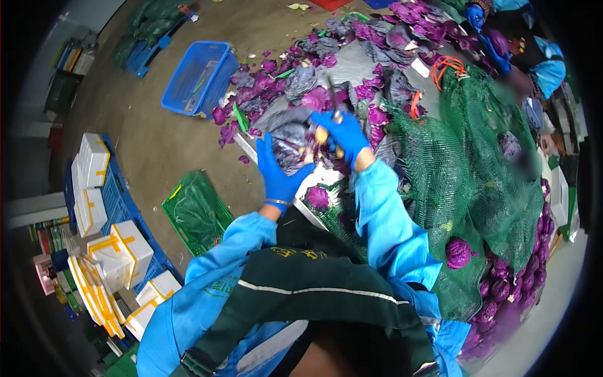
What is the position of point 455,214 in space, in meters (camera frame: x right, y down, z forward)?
(0.431, 0.079, 0.396)

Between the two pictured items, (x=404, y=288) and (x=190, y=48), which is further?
(x=190, y=48)

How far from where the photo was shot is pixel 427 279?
0.229m

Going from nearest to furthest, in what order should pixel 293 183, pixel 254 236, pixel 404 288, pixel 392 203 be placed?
pixel 404 288
pixel 392 203
pixel 254 236
pixel 293 183

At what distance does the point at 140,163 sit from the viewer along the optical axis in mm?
1522

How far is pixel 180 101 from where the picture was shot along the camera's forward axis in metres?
1.225

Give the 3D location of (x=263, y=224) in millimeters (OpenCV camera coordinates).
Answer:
(-70, 75, 370)

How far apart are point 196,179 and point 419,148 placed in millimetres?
1280

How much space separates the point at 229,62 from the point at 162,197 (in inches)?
52.96

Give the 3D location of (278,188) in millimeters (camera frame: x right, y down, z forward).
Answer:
(-43, 5, 401)

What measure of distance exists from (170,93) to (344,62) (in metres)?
1.327

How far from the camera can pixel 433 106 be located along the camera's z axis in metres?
0.495

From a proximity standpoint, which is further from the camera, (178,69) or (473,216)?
(178,69)

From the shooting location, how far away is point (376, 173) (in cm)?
31.9

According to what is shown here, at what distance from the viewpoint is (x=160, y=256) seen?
1.457m

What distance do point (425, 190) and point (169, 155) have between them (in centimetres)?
185.8

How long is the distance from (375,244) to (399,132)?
11.50 inches

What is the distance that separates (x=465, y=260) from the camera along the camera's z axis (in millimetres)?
401

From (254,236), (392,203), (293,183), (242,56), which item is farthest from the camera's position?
(242,56)

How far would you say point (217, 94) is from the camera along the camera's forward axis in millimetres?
1233

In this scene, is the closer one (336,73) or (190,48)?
(336,73)

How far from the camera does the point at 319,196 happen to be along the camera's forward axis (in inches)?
21.05

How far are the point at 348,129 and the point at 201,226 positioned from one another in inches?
50.27
